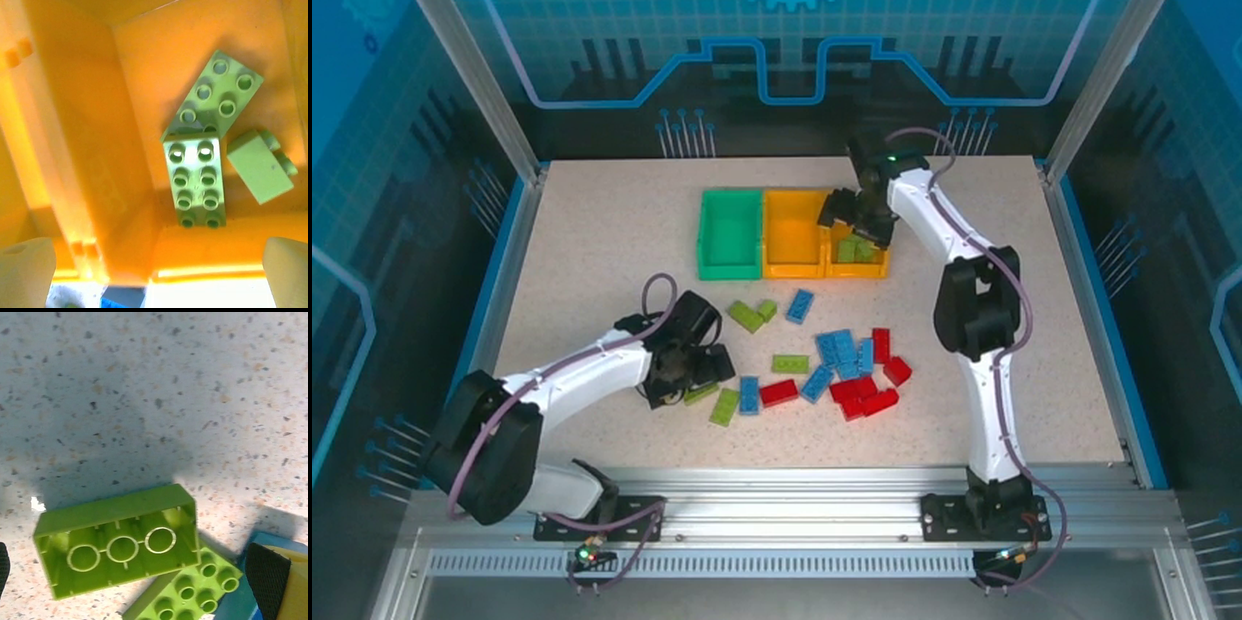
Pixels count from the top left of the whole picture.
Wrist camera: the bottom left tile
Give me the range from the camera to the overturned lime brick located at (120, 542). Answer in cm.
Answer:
Around 10.6 centimeters.
